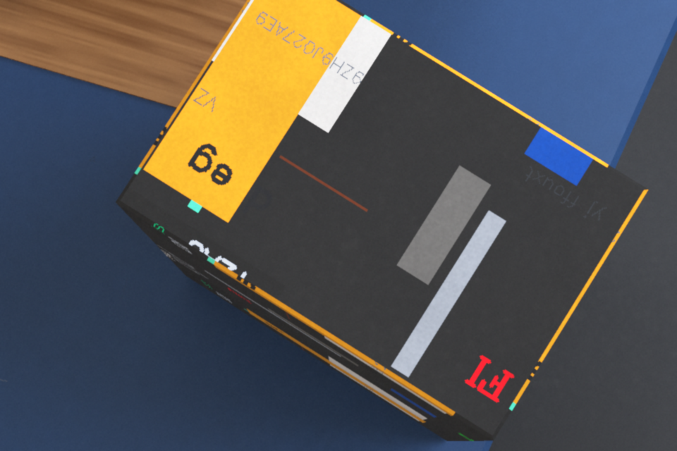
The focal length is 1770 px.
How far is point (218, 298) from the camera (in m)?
0.535
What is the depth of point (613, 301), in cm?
135.2
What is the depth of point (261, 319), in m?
0.499
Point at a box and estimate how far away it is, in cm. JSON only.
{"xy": [379, 211], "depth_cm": 36.9}
